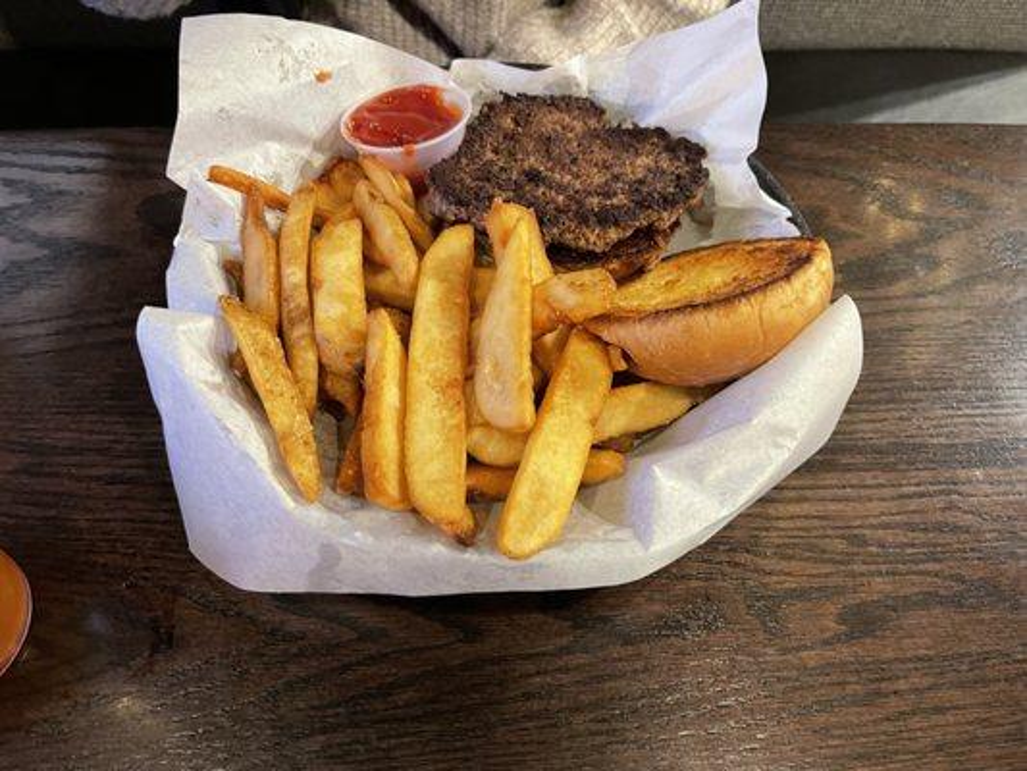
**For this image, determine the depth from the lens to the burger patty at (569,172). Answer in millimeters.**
I'd say 641 millimeters.

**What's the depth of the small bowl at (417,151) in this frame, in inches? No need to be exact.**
It's about 26 inches away.

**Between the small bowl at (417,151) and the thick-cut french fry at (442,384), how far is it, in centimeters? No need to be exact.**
My estimate is 16 centimeters.

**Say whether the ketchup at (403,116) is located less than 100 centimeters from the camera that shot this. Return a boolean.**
True

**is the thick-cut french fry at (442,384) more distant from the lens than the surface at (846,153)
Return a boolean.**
False

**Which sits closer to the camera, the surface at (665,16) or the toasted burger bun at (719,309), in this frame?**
Going with the toasted burger bun at (719,309).

